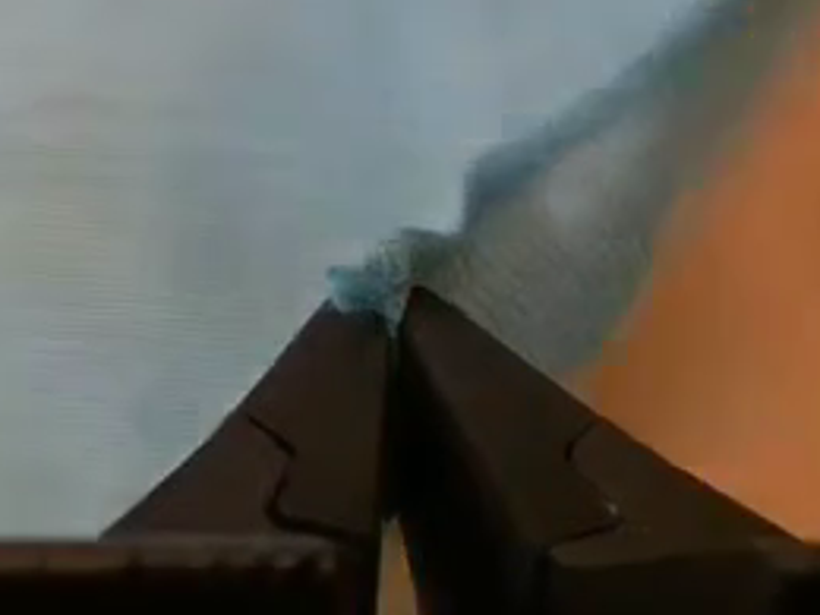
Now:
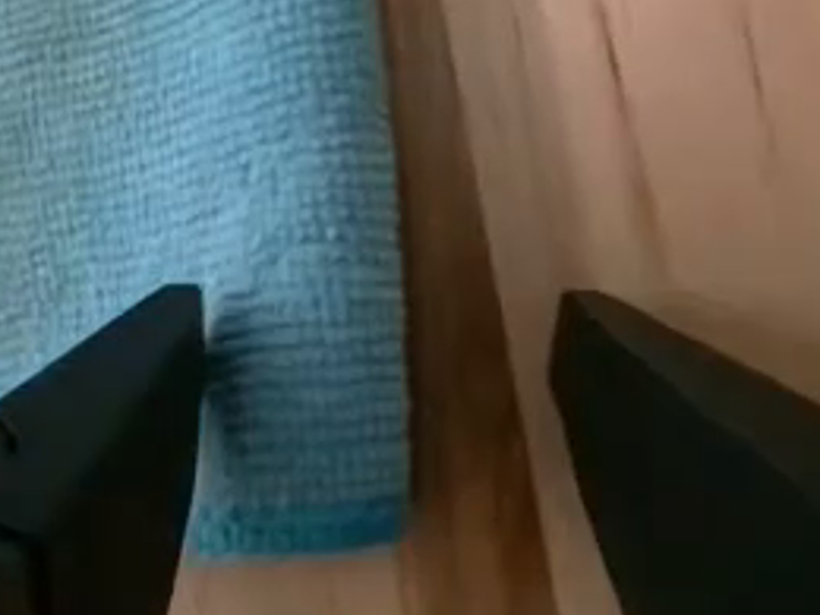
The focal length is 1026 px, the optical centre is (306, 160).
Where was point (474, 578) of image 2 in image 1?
out of view
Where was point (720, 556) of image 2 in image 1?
on the gripper
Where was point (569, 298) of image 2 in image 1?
on the gripper
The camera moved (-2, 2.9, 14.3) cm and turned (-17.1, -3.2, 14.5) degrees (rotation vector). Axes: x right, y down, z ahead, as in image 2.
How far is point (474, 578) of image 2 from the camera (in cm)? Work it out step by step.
Same point in image 1: out of view, so can't triangulate
Depth by eye ≈ 10.5 cm
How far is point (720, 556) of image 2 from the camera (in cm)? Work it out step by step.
Same point in image 1: it moves with the camera, so can't triangulate
Depth by eye ≈ 7.4 cm
